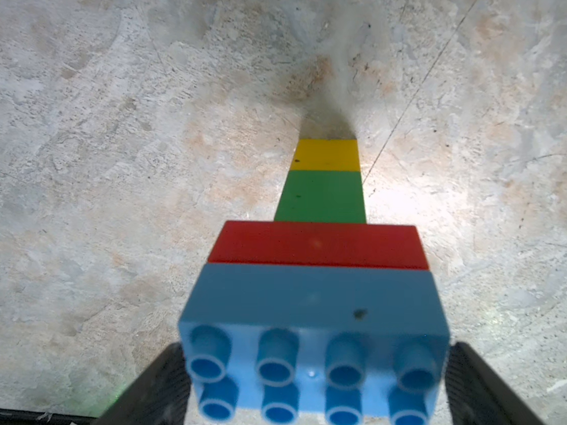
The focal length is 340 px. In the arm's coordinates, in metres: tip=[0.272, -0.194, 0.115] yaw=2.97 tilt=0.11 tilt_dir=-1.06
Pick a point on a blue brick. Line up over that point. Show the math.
Blue brick: at (358, 321)
Spot straight below the gripper: (316, 355)
Error right in the picture: about 0.010 m
Error up in the picture: about 0.020 m
Picture right, in the arm's axes = (cos(yaw), sin(yaw)) = (cos(2.97), sin(2.97)) = (-0.985, 0.171)
Picture up, in the arm's axes = (-sin(yaw), cos(yaw)) = (-0.171, -0.985)
Move = error right * picture right + error up * picture up = 0.010 * (-0.985, 0.171) + 0.020 * (-0.171, -0.985) = (-0.013, -0.018) m
New position = tip + move = (0.272, -0.194) + (-0.013, -0.018) = (0.259, -0.212) m
Distance to move = sqrt((-0.013)^2 + (-0.018)^2) = 0.022 m
Lined up to begin with (within 0.02 m)? 0.022 >= 0.02, so no
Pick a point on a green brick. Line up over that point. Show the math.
Green brick: at (320, 196)
Spot straight below the gripper: (316, 355)
Error right in the picture: about -0.001 m
Error up in the picture: about 0.020 m
Picture right, in the arm's axes = (cos(yaw), sin(yaw)) = (cos(2.97), sin(2.97)) = (-0.985, 0.171)
Picture up, in the arm's axes = (-sin(yaw), cos(yaw)) = (-0.171, -0.985)
Move = error right * picture right + error up * picture up = -0.001 * (-0.985, 0.171) + 0.020 * (-0.171, -0.985) = (-0.002, -0.020) m
New position = tip + move = (0.272, -0.194) + (-0.002, -0.020) = (0.270, -0.214) m
Distance to move = sqrt((-0.002)^2 + (-0.020)^2) = 0.02010 m
Lined up to begin with (within 0.02 m)? 0.02010 >= 0.02, so no
